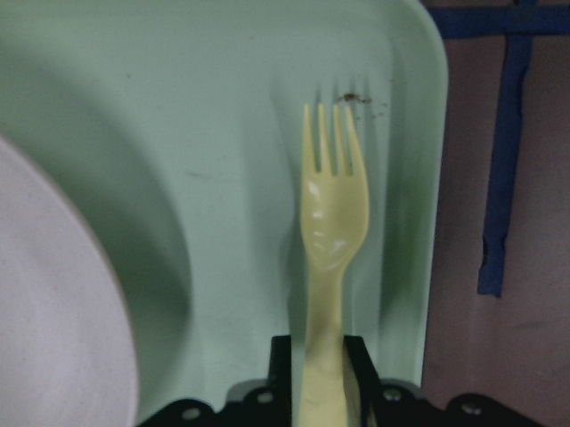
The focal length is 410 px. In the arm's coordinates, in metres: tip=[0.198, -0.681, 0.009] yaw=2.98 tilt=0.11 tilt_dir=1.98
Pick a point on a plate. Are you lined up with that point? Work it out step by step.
Plate: pixel (68, 366)
Going straight down, the gripper lands at: (317, 363)
Error right in the image ≈ -0.097 m
Error up in the image ≈ 0.002 m
Image right, in the arm's axes = (cos(yaw), sin(yaw)) = (cos(2.98), sin(2.98)) = (-0.987, 0.161)
Image up, in the arm's axes = (-sin(yaw), cos(yaw)) = (-0.161, -0.987)
Move = error right × image right + error up × image up = -0.097 × (-0.987, 0.161) + 0.002 × (-0.161, -0.987) = (0.095, -0.018) m
New position = tip + move = (0.198, -0.681) + (0.095, -0.018) = (0.293, -0.699) m
Length of the move = √(0.095² + (-0.018)²) = 0.097 m
Lined up (within 0.02 m)? 0.097 ≥ 0.02, so no
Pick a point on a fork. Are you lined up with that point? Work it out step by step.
Fork: pixel (335, 202)
Going straight down, the gripper lands at: (317, 363)
Error right in the image ≈ 0.006 m
Error up in the image ≈ 0.064 m
Image right, in the arm's axes = (cos(yaw), sin(yaw)) = (cos(2.98), sin(2.98)) = (-0.987, 0.161)
Image up, in the arm's axes = (-sin(yaw), cos(yaw)) = (-0.161, -0.987)
Move = error right × image right + error up × image up = 0.006 × (-0.987, 0.161) + 0.064 × (-0.161, -0.987) = (-0.016, -0.062) m
New position = tip + move = (0.198, -0.681) + (-0.016, -0.062) = (0.182, -0.743) m
Length of the move = √((-0.016)² + (-0.062)²) = 0.064 m
Lined up (within 0.02 m)? 0.064 ≥ 0.02, so no
